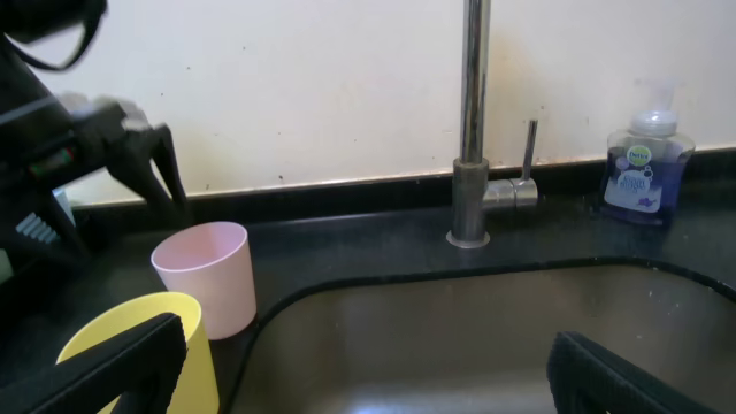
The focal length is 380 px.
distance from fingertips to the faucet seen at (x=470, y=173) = 31.2 centimetres.
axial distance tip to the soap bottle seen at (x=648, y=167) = 32.0 centimetres.
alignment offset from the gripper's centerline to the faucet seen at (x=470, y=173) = Right 10.0 centimetres, down 7.1 centimetres.
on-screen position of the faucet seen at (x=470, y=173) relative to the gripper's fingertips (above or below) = Above.
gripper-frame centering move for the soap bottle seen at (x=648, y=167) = Right 30.3 centimetres, down 7.6 centimetres.
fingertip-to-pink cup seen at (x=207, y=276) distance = 23.2 centimetres.
